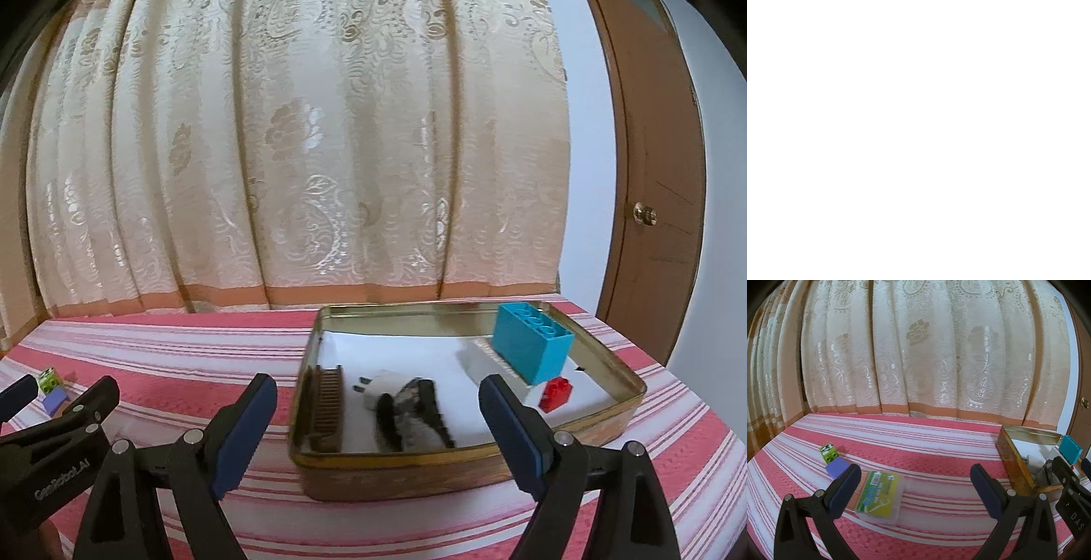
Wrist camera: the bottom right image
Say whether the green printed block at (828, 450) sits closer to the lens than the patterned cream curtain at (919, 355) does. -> Yes
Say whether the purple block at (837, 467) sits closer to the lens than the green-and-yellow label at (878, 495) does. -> No
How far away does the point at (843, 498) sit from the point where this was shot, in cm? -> It's about 7.0 centimeters away.
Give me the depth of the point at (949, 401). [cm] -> I'd say 38.0 centimeters.
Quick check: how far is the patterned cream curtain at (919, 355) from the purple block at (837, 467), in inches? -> Straight line: 13.7 inches.
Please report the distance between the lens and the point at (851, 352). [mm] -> Looks like 324 millimeters.
